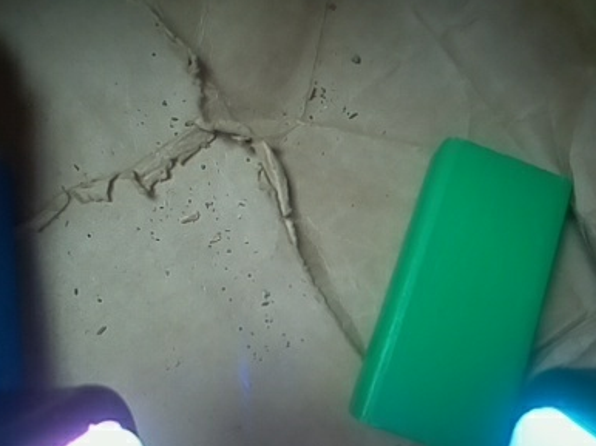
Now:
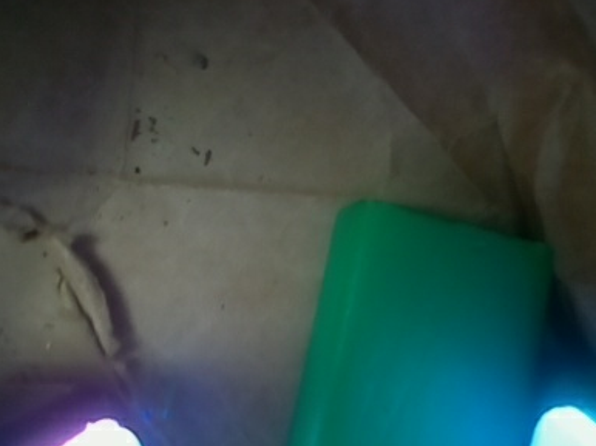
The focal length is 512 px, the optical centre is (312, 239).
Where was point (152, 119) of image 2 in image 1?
[323, 89]
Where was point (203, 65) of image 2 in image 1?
[357, 61]
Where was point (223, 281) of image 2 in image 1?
[354, 190]
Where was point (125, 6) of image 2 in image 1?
[315, 23]
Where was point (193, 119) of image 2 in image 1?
[348, 91]
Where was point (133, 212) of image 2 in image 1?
[304, 140]
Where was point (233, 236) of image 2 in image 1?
[364, 164]
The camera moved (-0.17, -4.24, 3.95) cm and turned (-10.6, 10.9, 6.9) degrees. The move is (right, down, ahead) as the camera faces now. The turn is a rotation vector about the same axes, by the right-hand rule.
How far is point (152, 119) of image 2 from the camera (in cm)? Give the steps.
In image 1: (323, 89)
Lens distortion: small
Corrected for the turn = (323, 89) rotated by (10.6, -10.9, -6.9) degrees = (196, -19)
Parallax in y = -19 - 119 = -138 px
Pixels from centre = -19 - 239 = -258 px
Depth = (focal length · move down - pixels from centre · move ahead) / parallax = (512 · (-4.24) - (-258) · 3.95) / (-138) = (-2170.88 - (-1019.1)) / (-138) = -1151.78 / (-138) = 8.3 cm
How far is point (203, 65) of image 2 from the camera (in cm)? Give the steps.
In image 1: (357, 61)
Lens distortion: small
Corrected for the turn = (357, 61) rotated by (10.6, -10.9, -6.9) degrees = (229, -54)
Parallax in y = -54 - 65 = -119 px
Pixels from centre = -54 - 239 = -293 px
Depth = (focal length · move down - pixels from centre · move ahead) / parallax = (512 · (-4.24) - (-293) · 3.95) / (-119) = (-2170.88 - (-1157.35)) / (-119) = -1013.53 / (-119) = 8.5 cm
